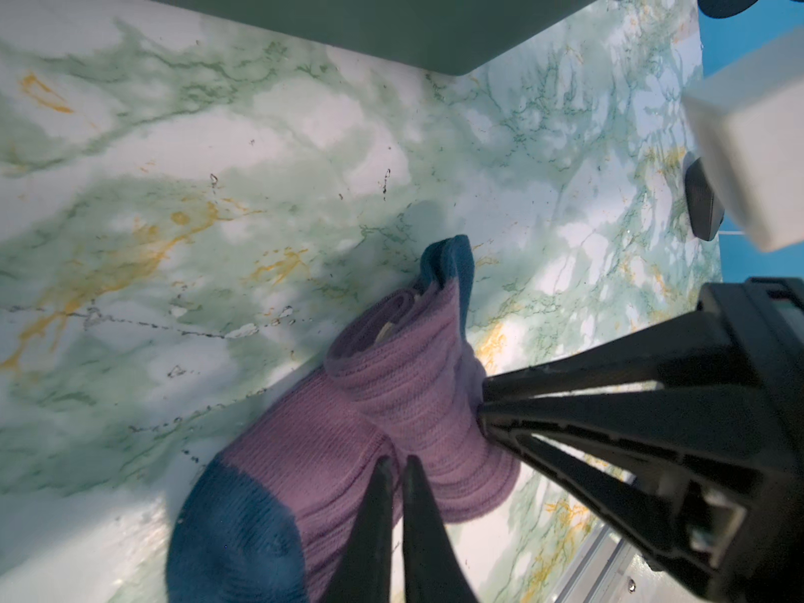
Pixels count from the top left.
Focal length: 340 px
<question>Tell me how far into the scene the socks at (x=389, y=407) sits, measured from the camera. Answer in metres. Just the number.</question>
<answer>0.119</answer>
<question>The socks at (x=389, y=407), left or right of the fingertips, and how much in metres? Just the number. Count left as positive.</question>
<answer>0.001</answer>
